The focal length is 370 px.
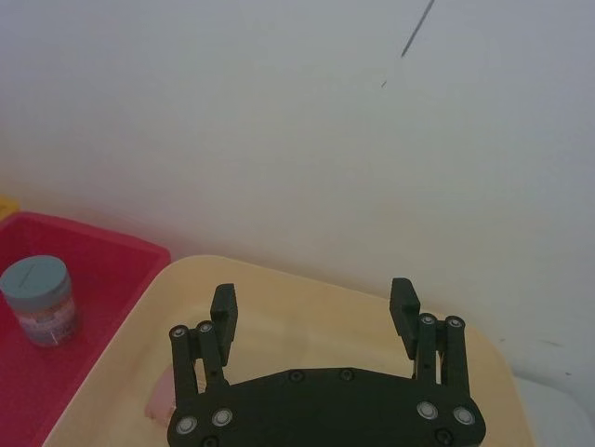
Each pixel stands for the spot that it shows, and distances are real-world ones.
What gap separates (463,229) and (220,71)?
0.260 metres

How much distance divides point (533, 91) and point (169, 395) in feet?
1.275

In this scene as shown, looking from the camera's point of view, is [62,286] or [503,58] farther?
[62,286]

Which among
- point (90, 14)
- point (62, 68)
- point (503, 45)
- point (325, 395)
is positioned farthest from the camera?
point (62, 68)

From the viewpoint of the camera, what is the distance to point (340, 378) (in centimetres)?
11.1

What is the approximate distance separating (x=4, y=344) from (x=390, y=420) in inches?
15.34

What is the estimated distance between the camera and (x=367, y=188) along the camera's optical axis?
13.32 inches

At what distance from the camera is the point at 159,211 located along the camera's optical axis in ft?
1.353

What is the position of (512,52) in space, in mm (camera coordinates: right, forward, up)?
(150, 253, 120)

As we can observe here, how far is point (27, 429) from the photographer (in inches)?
11.71

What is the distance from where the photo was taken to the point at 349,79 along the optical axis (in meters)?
0.287

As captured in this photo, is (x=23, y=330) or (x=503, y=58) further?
(x=23, y=330)

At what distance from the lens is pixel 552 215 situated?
0.318 m

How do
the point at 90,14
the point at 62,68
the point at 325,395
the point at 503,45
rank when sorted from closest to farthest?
the point at 325,395 < the point at 503,45 < the point at 90,14 < the point at 62,68

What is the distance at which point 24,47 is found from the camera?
330 mm

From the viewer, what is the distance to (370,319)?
38.2 cm

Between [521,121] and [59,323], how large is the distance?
1.416ft

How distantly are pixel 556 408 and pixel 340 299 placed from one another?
10.67 inches

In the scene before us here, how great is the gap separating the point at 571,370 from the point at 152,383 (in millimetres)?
461

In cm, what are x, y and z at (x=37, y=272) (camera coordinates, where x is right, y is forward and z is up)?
(-22.7, 31.3, -4.2)

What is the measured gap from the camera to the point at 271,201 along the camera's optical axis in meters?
0.370

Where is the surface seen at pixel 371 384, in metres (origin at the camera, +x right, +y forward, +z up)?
(0.022, 0.109, -0.048)

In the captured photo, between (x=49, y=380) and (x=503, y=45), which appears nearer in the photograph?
(x=503, y=45)
